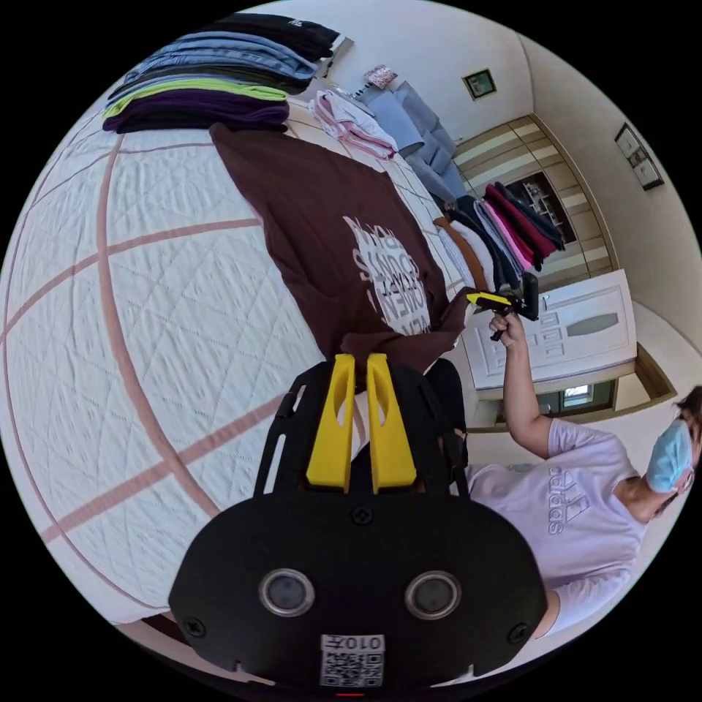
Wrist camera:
[request] What's the depth of the point at 425,286 in this frame? I need it in metres.
[reply] 0.508
[request] Estimate the distance from the camera to the point at 355,199. I need it in metres.
[reply] 0.378
[request] For this image, is the point at 338,262 less than 0.1m away from the camera? Return a boolean.
[reply] False
[request] How far would I have to move to get from the point at 491,243 to the point at 186,459 in a straight line? I need it in metres.
[reply] 1.022
